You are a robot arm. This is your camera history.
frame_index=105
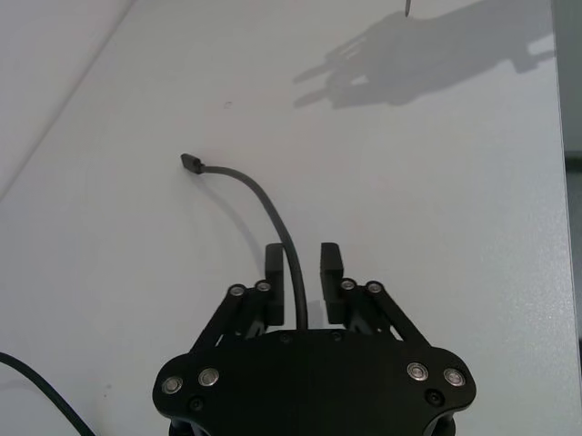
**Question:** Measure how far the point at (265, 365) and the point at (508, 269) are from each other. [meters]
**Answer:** About 0.151 m

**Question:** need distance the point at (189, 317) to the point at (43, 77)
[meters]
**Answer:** About 0.446 m

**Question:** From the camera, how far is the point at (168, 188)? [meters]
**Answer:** About 0.339 m

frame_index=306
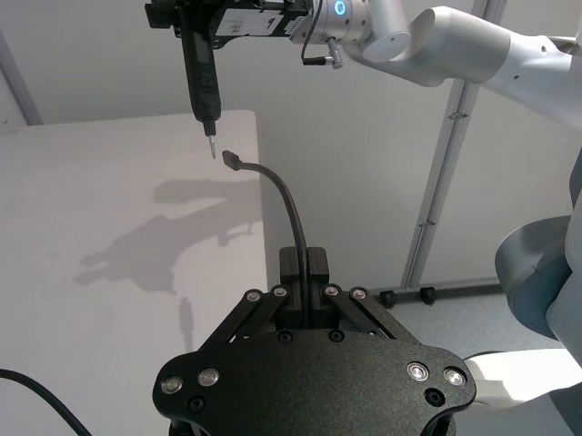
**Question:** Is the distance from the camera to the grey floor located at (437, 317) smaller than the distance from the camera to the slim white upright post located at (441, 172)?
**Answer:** No

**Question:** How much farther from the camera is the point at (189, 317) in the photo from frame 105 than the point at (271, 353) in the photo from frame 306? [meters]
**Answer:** 0.150 m

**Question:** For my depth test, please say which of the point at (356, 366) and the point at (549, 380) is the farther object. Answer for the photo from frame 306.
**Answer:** The point at (549, 380)

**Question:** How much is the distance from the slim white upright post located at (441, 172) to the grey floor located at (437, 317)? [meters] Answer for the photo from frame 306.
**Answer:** About 0.493 m

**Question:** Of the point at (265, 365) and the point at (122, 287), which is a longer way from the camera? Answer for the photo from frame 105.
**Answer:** The point at (122, 287)

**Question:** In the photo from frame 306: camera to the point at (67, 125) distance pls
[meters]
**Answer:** About 0.744 m

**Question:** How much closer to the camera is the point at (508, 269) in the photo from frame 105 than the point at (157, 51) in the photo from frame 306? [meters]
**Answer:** 0.527 m

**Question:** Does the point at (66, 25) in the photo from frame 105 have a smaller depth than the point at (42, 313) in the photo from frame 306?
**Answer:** No

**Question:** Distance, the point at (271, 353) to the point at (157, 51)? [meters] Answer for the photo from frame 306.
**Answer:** About 0.761 m

